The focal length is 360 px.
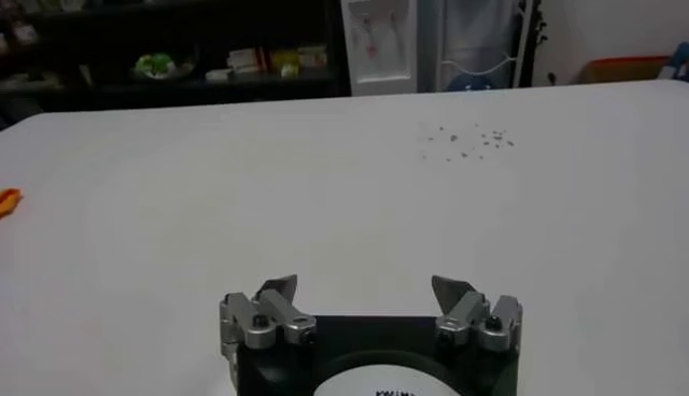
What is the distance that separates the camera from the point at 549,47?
1.71 m

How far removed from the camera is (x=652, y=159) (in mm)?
389

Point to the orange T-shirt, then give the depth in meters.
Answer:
(5, 200), 0.483 meters

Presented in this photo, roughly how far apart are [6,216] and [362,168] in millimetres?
469

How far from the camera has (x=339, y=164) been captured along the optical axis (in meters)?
0.46

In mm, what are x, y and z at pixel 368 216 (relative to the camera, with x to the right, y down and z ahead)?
(21, 16, 375)

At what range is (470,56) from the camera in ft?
5.82

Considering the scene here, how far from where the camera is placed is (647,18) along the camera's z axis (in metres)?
1.58

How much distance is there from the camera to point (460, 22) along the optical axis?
1696 millimetres

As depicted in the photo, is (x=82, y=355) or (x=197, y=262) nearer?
(x=82, y=355)

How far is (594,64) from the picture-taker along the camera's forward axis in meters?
1.70

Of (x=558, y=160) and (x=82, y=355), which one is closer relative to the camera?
(x=82, y=355)

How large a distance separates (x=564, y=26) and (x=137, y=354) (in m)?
2.03

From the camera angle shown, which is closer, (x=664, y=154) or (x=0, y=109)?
(x=664, y=154)

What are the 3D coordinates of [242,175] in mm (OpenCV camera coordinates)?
(-138, -34, 466)

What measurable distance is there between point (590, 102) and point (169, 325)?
0.59 m

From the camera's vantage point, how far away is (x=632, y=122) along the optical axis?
1.484 feet

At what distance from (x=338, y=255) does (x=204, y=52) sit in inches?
78.66
